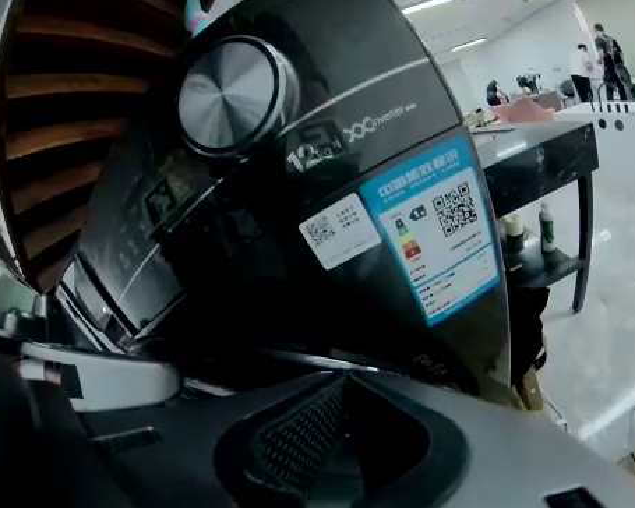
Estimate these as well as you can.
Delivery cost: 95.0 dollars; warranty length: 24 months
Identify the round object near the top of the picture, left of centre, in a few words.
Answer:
A silver control dial
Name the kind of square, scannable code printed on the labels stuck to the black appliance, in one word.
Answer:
QR
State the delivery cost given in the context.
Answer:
95.0 dollars
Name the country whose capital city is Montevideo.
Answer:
Uruguay
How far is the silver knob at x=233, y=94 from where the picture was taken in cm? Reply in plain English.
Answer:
The range from the camera to the silver knob at x=233, y=94 is 8.7 cm.
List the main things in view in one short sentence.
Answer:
A black washing machine with a silver dial and stickers, wooden slats, a dark table with bottles on its shelf, and people in the background are in view.
